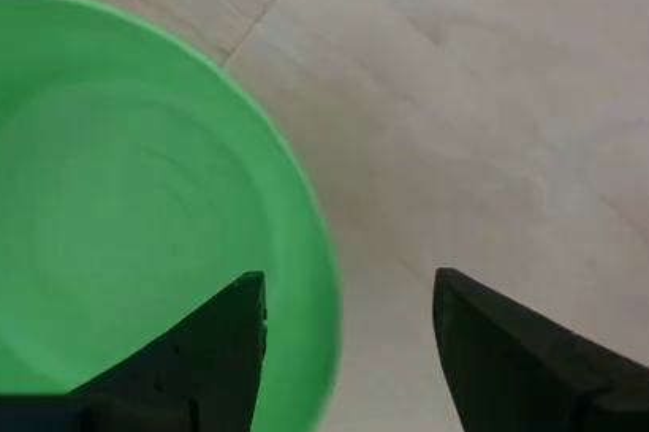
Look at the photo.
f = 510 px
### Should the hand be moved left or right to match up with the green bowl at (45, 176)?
left

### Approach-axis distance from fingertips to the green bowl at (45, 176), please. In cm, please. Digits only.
3.4

